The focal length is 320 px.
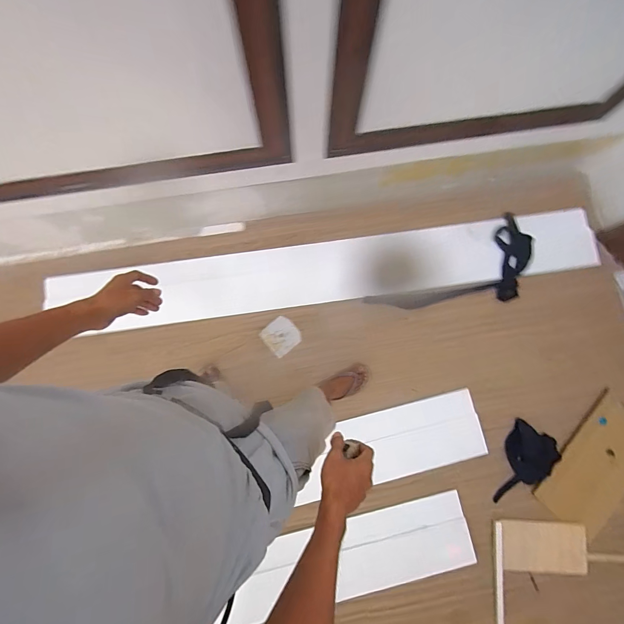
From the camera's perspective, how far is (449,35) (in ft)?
2.736

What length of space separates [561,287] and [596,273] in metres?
0.169

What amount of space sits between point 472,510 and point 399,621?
0.490 metres

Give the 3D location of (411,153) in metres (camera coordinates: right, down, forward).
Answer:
(0.356, -0.571, 1.166)

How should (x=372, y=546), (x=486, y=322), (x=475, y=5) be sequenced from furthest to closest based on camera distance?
(x=486, y=322), (x=372, y=546), (x=475, y=5)

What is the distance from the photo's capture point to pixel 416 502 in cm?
127.7

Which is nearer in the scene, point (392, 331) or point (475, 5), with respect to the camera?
point (475, 5)

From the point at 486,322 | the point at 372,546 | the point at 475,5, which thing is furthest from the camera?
the point at 486,322

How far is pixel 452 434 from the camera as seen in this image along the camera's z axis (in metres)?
1.311

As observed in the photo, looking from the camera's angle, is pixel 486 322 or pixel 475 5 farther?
pixel 486 322

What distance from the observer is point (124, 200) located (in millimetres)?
1166

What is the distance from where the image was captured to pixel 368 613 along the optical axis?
1.217 meters

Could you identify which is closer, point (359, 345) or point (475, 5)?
point (475, 5)

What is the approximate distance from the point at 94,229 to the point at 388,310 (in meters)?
1.297

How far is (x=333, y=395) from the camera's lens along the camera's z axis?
1.285m

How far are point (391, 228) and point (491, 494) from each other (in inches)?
46.84

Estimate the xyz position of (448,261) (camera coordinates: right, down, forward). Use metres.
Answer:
(0.605, -0.226, 1.440)

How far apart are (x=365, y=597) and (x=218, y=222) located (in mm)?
1617

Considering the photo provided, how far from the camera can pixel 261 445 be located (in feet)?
1.517

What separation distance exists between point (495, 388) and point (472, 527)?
1.793 feet

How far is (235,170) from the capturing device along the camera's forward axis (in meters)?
1.099

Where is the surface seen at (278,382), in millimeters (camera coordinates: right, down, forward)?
(-143, 296, 1369)

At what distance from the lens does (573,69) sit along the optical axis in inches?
35.89
